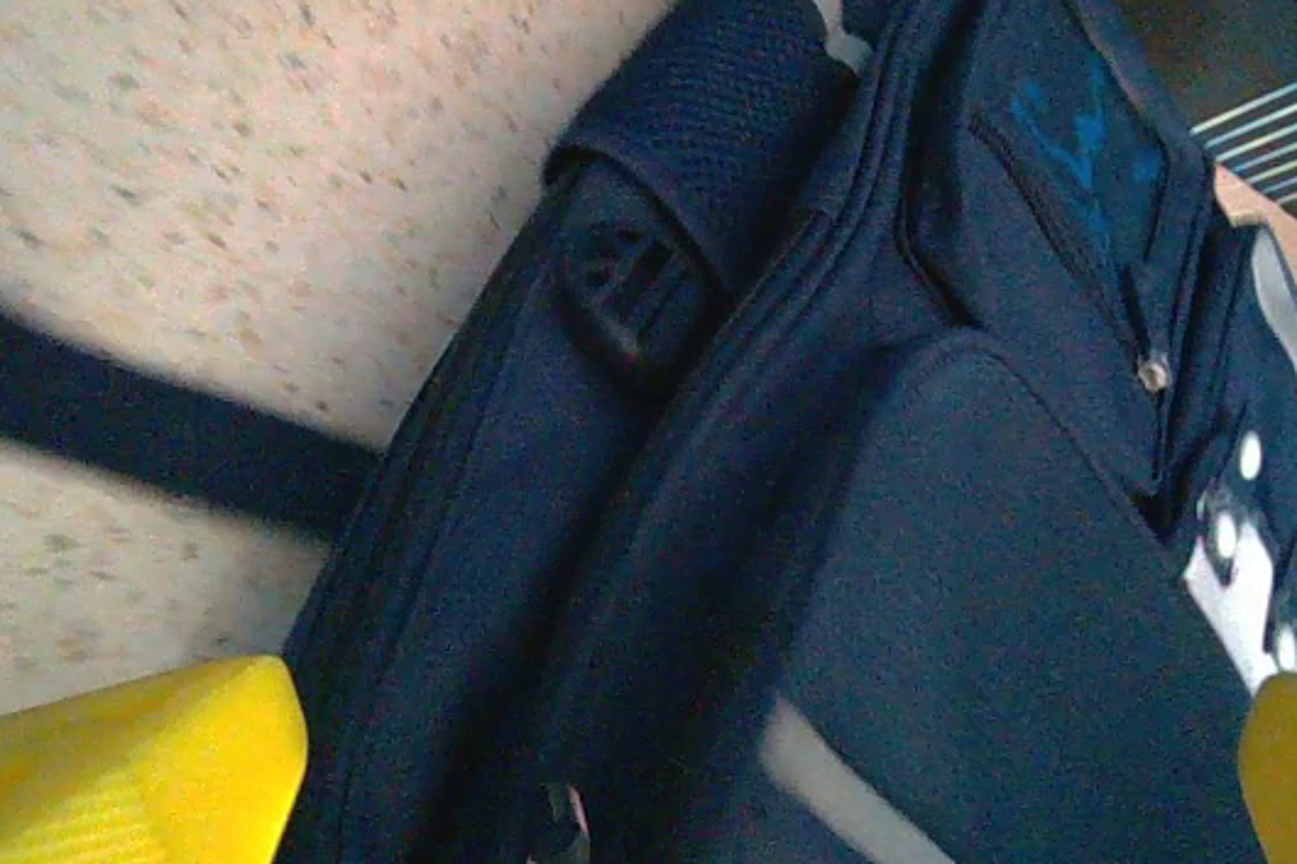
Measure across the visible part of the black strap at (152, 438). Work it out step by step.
True size ~ 2.1 cm
Edge pixels: (137, 481), (173, 384)
Size in the image = sqrt((173 - 137)**2 + (481 - 384)**2) = 103 px
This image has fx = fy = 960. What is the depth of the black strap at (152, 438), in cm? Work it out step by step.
Depth = focal length * true size / size in the image = 960 * 2.1 / 103 = 19.6 cm
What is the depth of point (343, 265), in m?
0.226
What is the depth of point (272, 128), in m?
0.222
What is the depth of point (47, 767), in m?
0.069
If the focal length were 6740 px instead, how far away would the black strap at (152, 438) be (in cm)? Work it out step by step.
Depth = focal length * true size / size in the image = 6740 * 2.1 / 103 = 137.4 cm
